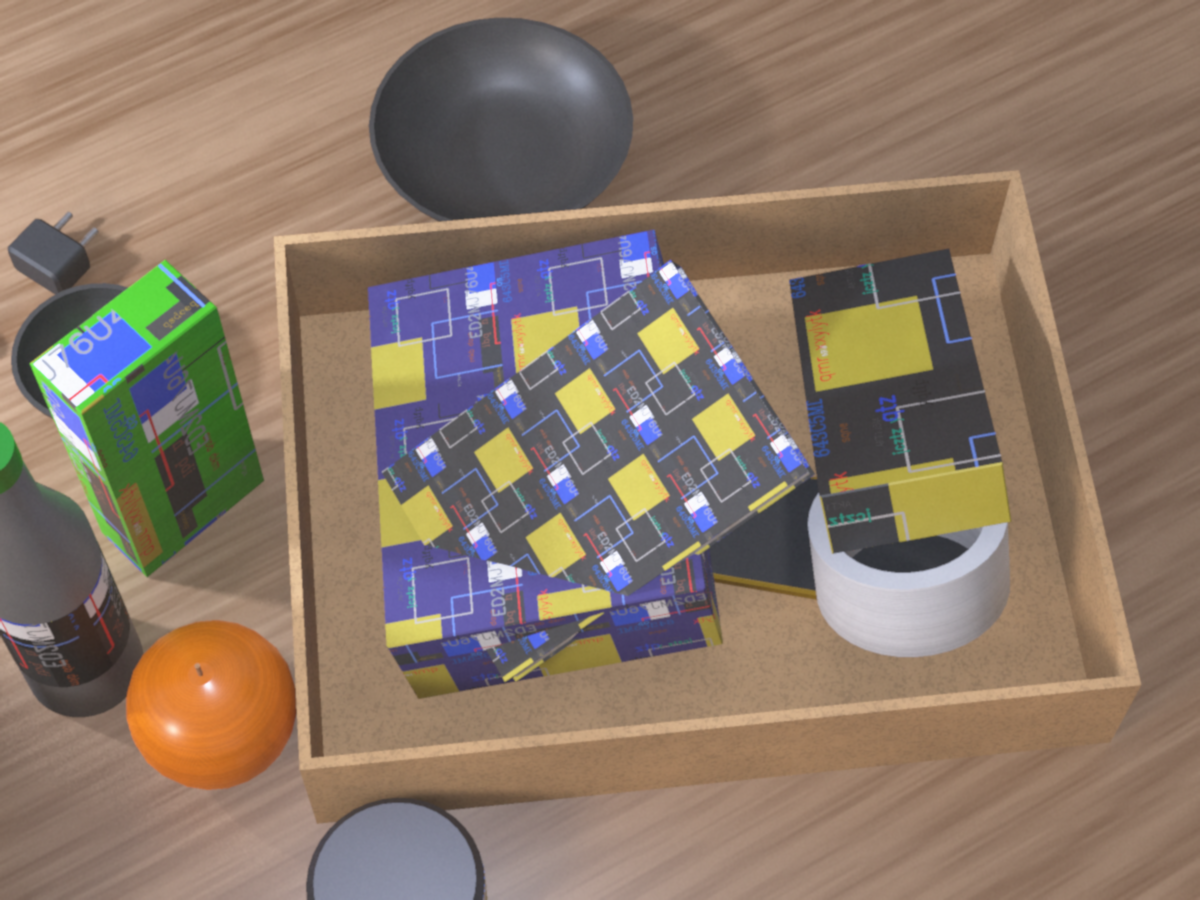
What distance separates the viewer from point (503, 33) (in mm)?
1339

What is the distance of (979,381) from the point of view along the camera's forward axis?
1.139m

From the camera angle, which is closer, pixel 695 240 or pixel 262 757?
pixel 262 757

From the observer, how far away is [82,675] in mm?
1123

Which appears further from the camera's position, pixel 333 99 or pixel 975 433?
pixel 333 99

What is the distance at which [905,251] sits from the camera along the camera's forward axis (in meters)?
1.285

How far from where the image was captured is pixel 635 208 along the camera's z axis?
48.19 inches

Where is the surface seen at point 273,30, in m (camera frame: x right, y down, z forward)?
(-0.195, -0.251, 1.375)

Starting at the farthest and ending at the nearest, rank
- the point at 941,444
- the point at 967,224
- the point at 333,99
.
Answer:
the point at 333,99 → the point at 967,224 → the point at 941,444

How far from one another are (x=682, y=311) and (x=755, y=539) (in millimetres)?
163

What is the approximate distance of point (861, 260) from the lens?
1.288m

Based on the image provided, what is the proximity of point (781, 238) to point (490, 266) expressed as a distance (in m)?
0.166

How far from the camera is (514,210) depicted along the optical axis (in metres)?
1.309

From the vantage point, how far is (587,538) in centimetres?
109.7

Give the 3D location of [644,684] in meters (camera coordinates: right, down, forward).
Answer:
(0.023, 0.119, 1.171)

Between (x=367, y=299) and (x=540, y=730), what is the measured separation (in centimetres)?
26.8

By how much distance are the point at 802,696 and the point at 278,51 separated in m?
0.508
